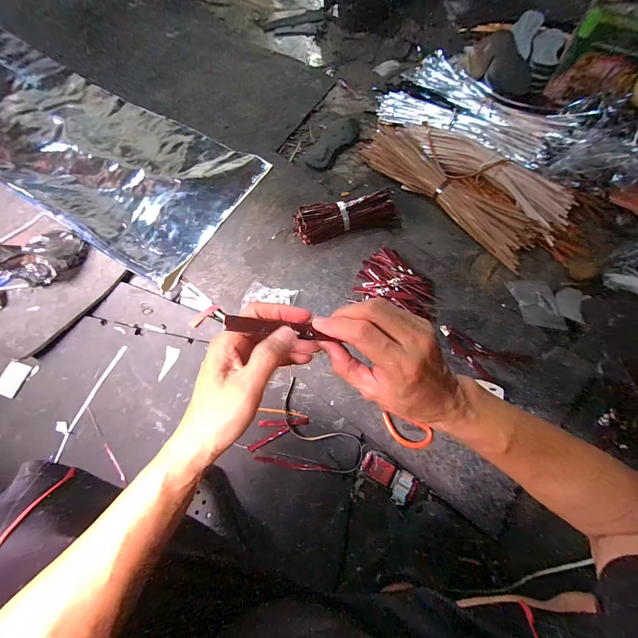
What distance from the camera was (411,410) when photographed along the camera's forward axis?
0.246 m

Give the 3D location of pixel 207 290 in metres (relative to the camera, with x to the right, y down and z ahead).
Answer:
(-0.273, -0.069, 0.730)

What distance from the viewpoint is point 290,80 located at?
1029mm

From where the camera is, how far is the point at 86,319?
72.2 centimetres

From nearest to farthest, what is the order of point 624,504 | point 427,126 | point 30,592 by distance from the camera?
point 30,592, point 624,504, point 427,126

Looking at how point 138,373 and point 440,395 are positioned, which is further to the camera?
point 138,373

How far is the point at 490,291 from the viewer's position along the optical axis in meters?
0.725

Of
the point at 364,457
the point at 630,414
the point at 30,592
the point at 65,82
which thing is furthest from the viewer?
the point at 65,82

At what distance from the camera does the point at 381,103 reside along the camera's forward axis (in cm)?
96.4

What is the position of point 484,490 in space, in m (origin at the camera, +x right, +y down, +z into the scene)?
(0.321, 0.332, 0.579)

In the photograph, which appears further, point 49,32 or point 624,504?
point 49,32

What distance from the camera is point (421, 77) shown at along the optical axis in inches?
39.64

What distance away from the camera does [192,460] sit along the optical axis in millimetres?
227

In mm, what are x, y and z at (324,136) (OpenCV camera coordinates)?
(16, -571, 936)

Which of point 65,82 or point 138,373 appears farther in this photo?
point 65,82

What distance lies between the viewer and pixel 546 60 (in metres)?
0.913

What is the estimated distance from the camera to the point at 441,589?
0.524 meters

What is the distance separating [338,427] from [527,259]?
2.062 feet

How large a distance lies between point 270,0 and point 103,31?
66.9 centimetres

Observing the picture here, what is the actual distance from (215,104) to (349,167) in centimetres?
49.9

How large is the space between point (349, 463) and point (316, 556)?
170mm

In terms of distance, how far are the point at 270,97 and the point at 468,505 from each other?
125.8 cm

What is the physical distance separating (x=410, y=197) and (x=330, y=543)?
84.6 centimetres
